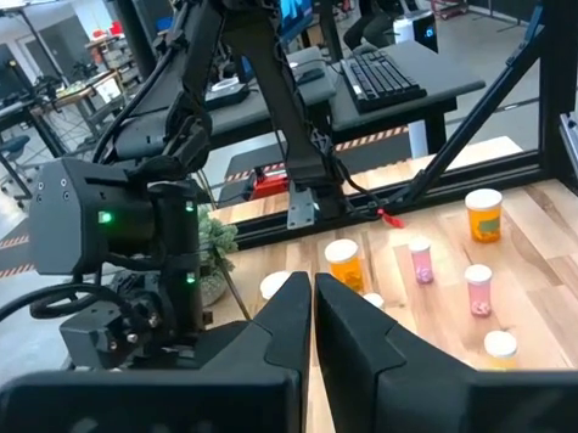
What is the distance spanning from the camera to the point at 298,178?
64.2cm

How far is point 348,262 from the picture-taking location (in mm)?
531

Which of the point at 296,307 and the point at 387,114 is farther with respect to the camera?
the point at 387,114

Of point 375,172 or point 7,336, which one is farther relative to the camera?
point 7,336

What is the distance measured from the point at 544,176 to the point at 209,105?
763mm

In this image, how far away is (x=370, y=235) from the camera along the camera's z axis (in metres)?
0.653

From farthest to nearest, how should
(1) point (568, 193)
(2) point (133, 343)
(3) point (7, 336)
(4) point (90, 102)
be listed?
(4) point (90, 102) → (3) point (7, 336) → (1) point (568, 193) → (2) point (133, 343)

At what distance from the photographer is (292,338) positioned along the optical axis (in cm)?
6.7

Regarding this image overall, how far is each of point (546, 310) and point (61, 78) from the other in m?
4.997

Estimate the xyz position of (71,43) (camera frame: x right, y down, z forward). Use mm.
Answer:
(-2443, -1943, 4322)

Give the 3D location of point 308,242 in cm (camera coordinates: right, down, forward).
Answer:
(3.3, 4.6, 68.8)

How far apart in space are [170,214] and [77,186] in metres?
0.078

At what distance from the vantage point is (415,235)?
61.9 centimetres

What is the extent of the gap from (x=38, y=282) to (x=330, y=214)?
2772 millimetres

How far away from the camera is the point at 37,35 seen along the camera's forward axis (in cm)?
409.9

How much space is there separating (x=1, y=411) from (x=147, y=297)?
0.269 m

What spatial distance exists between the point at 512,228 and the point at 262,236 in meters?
0.397

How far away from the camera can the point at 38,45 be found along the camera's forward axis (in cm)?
413.7

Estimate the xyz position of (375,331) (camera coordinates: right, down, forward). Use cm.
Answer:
(1.5, 2.1, 7.1)

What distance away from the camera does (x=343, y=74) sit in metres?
1.208

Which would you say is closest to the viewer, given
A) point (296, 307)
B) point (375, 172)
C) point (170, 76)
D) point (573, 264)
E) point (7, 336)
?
point (296, 307)

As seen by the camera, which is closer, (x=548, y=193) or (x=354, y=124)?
(x=548, y=193)

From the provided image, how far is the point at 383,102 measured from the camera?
920 millimetres
